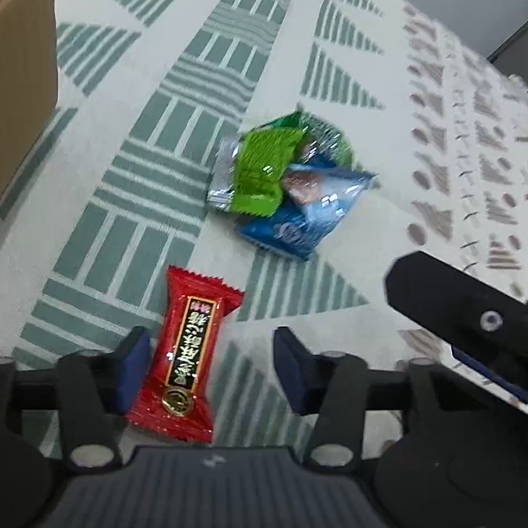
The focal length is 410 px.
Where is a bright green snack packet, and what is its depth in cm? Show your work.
Location: (267, 153)
Opposite edges: (235, 160), (282, 175)
Apparent span = √((282 − 235)² + (175 − 160)²) = 49 px
Actual span ≈ 2.2 cm
Depth = focal length × actual span ÷ apparent span = 410 × 2.2 ÷ 49 = 18.4 cm
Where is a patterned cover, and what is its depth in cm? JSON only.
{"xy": [203, 23], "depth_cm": 25.9}
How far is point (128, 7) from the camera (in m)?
0.243
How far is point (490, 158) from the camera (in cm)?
31.1
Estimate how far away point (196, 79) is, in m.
0.232
